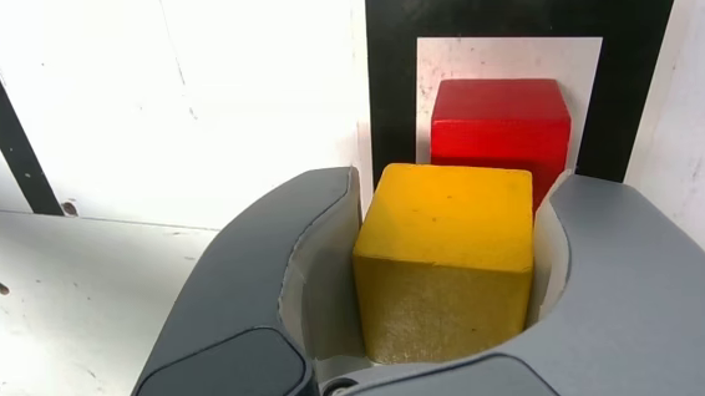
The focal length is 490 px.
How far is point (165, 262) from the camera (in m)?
0.262
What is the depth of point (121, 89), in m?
0.208
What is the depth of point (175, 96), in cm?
20.5
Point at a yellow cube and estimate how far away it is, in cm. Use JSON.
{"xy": [446, 258], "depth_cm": 10.7}
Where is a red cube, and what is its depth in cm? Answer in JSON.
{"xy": [500, 123], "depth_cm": 14.1}
